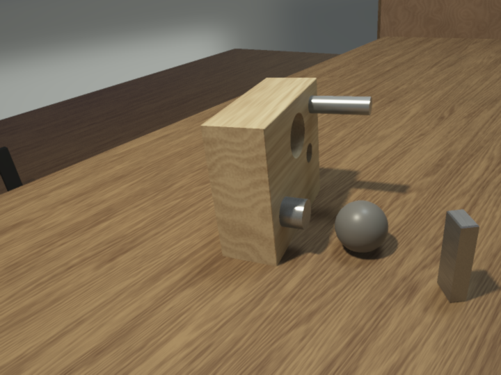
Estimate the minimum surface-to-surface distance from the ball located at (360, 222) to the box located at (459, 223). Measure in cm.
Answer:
about 4 centimetres
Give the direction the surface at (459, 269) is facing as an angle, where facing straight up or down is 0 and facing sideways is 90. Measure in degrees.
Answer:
about 90°
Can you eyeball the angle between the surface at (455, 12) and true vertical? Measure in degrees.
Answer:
about 0°
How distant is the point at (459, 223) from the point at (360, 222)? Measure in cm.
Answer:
about 7 centimetres
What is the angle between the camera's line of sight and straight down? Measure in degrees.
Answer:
about 62°
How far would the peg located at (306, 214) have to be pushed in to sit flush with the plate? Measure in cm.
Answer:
about 2 centimetres
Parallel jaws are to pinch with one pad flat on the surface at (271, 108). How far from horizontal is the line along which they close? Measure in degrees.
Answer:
about 90°
